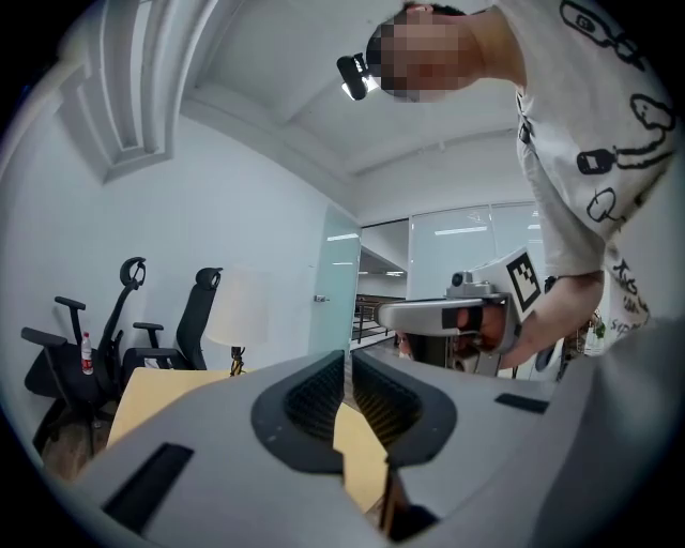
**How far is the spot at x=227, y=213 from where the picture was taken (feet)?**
Approximately 4.1 feet

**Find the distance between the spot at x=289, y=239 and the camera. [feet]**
Approximately 5.8 feet

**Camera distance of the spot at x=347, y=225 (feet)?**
Approximately 8.3 feet

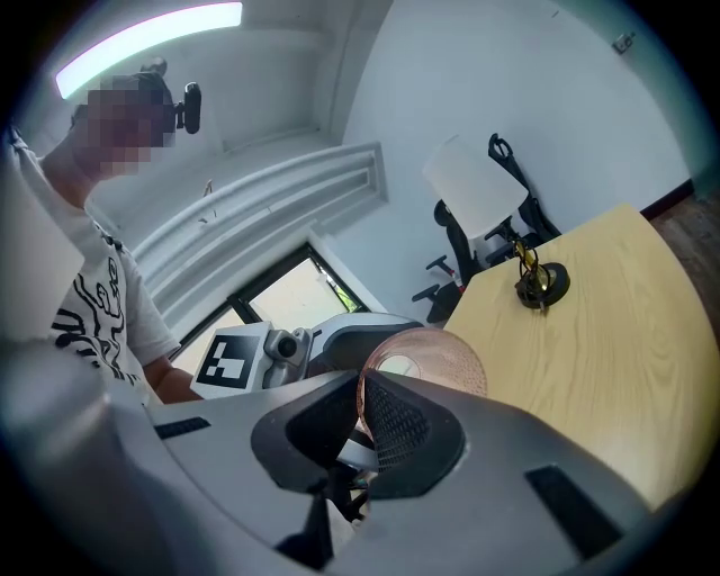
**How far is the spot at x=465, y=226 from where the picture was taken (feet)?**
Approximately 1.0 feet

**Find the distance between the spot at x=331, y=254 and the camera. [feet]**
Approximately 4.9 feet

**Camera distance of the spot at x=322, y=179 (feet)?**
Approximately 4.5 feet

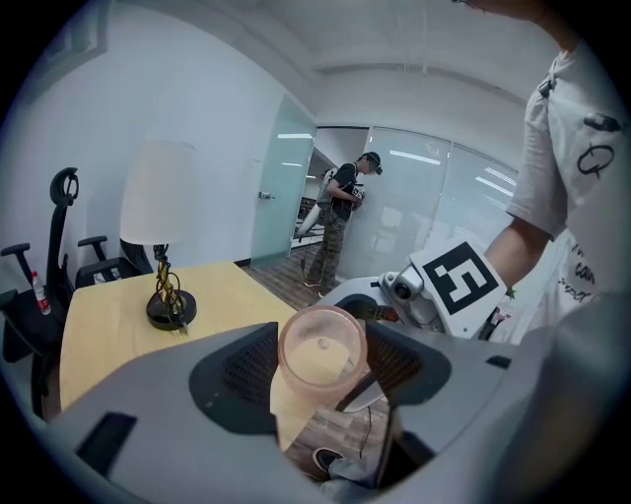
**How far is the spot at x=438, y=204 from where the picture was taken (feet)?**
Approximately 4.9 feet

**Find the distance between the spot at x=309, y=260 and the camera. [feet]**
Approximately 9.3 feet

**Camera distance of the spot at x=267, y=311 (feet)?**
Approximately 1.3 feet

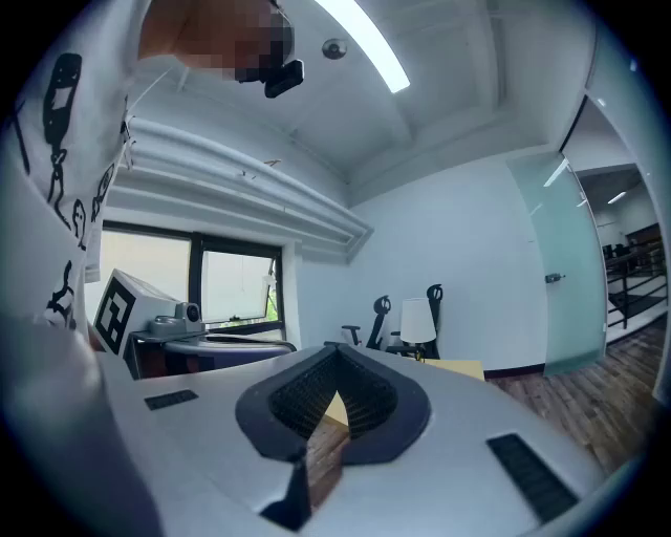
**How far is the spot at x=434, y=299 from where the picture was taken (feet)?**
Approximately 4.4 feet

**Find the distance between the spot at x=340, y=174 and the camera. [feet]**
Approximately 8.1 feet

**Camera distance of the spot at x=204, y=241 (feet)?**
Approximately 3.9 feet

